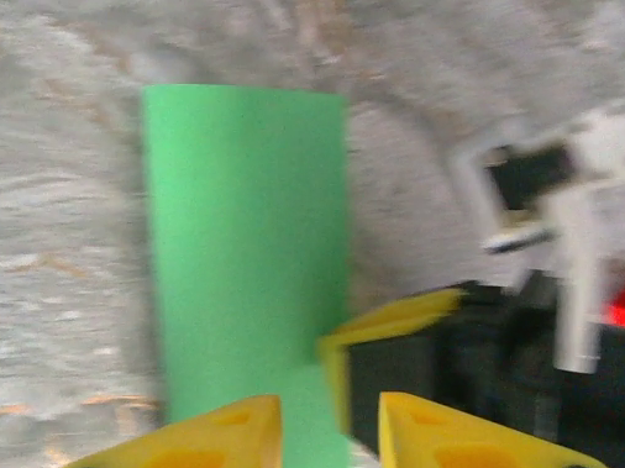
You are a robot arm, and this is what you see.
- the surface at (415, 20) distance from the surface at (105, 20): 13 centimeters
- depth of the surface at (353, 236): 22 centimeters
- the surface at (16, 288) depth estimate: 15 centimeters
